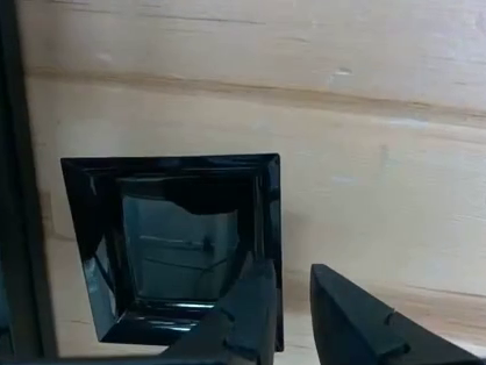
Give the straight-line distance between the square plate @ (174, 237) and the tool tip. -> 39 millimeters
